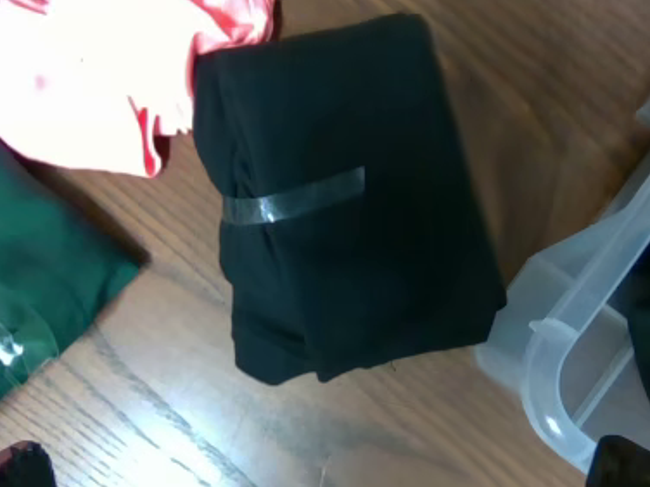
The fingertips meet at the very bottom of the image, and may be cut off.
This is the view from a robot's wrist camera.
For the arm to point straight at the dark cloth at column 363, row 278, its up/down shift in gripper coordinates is 2 in down.
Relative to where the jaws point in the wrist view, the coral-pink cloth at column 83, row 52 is 2 in up.
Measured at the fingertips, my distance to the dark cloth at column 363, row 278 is 7 in.
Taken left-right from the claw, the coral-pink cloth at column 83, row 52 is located 5 in to the left.
